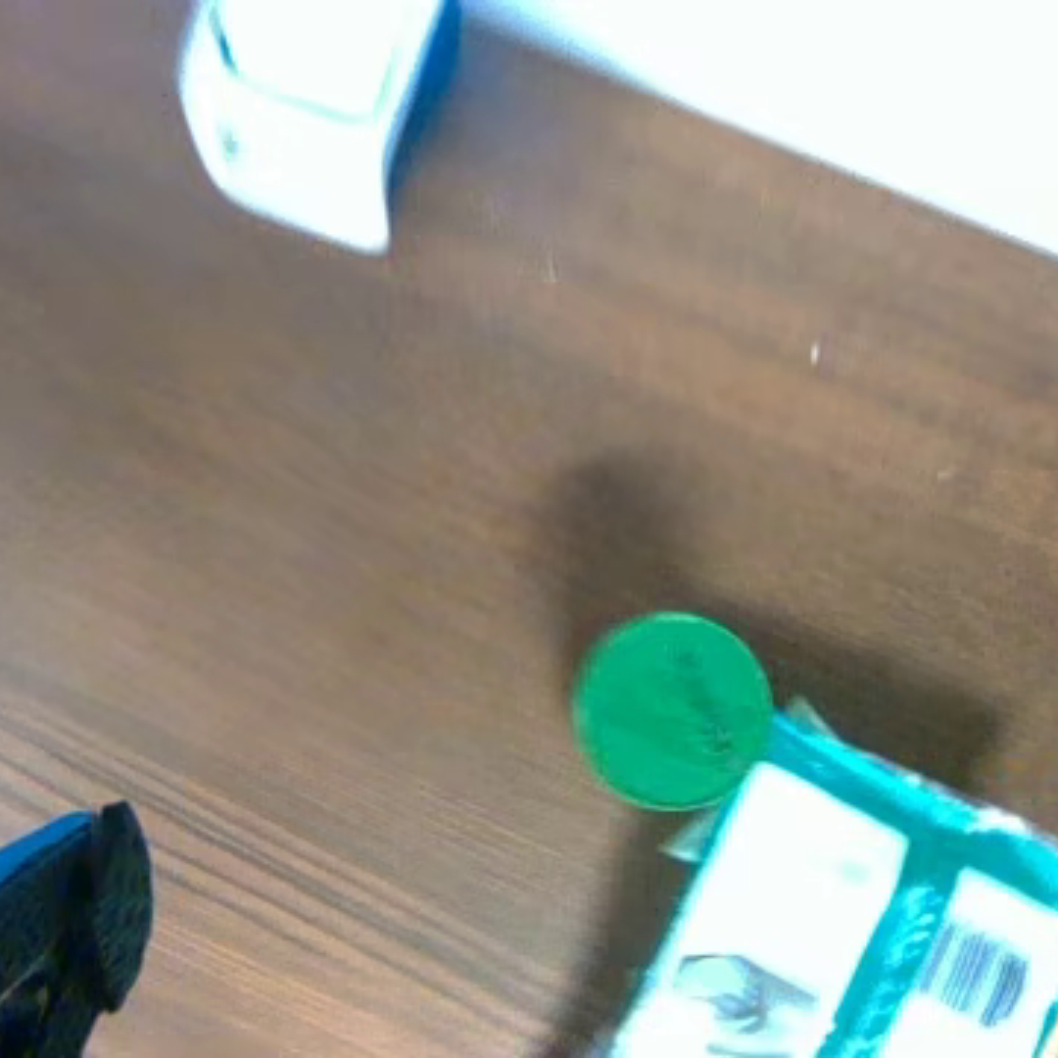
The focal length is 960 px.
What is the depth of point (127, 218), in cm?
44.1
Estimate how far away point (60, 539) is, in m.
0.405
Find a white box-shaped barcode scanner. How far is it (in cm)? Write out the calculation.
Position in the image: (298, 74)
Opposite edges: (180, 73), (403, 126)
Size in the image = sqrt((403 - 180)^2 + (126 - 73)^2) = 229 px
Physical size ≈ 9.6 cm
Distance from the camera = focal length * physical size / size in the image = 960 * 9.6 / 229 = 40.2 cm
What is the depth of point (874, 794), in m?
0.345
